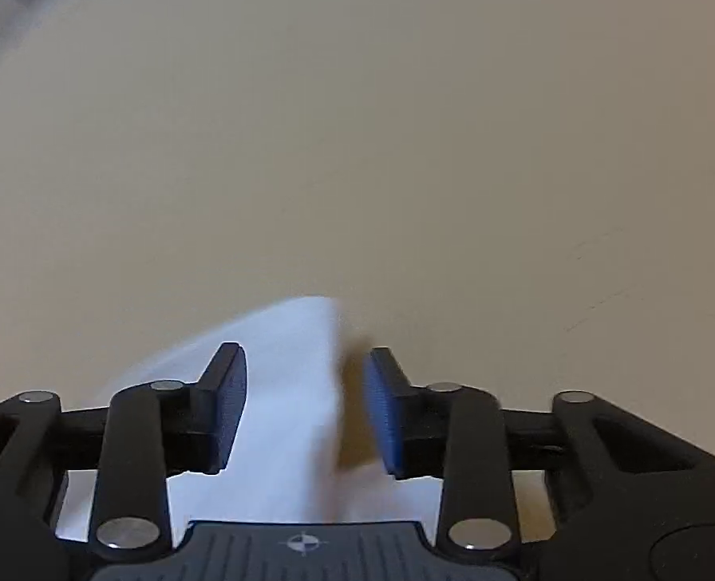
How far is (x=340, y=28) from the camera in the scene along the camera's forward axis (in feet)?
1.353

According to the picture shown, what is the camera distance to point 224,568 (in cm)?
5.5

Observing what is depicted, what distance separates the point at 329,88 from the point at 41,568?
364 millimetres

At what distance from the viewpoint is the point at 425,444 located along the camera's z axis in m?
0.098

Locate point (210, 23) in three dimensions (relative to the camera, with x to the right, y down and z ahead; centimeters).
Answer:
(-14.6, -26.6, 54.5)

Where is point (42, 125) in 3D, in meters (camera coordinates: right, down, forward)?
(-0.388, -0.197, 0.649)

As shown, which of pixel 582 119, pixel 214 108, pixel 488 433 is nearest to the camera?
pixel 488 433

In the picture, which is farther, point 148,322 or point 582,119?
point 148,322

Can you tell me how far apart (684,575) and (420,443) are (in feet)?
0.171

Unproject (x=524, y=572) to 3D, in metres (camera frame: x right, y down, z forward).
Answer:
(0.018, 0.031, 0.058)

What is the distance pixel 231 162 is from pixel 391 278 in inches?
6.65

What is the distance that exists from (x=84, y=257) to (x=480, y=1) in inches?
13.13

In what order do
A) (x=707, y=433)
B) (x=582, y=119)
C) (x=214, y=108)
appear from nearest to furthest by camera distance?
(x=707, y=433) → (x=582, y=119) → (x=214, y=108)

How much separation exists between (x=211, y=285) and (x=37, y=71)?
30.13 inches

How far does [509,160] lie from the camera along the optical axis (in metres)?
0.272

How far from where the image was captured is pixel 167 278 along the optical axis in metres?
0.350

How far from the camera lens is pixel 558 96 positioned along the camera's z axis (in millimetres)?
277

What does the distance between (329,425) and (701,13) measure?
275mm

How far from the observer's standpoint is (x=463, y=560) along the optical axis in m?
0.059

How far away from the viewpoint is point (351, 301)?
274 mm

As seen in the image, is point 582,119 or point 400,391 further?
point 582,119

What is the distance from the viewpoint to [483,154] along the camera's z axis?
0.281 metres

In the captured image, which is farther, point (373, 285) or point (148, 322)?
point (148, 322)
